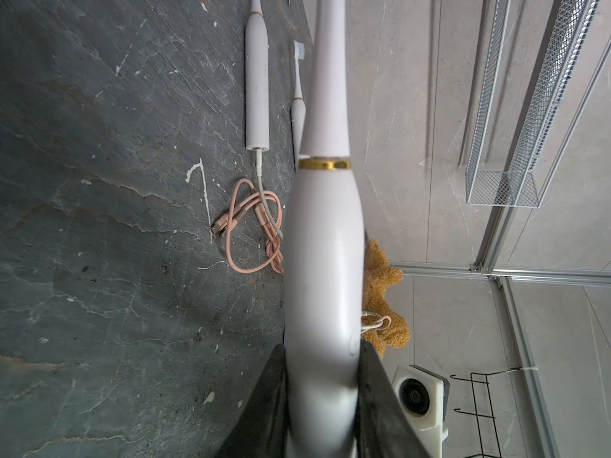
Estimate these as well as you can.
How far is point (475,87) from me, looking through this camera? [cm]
46.3 cm
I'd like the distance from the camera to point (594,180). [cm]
51.7 cm
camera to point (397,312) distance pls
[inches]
35.2 in
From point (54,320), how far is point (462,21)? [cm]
59.4 cm
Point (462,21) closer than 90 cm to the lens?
yes
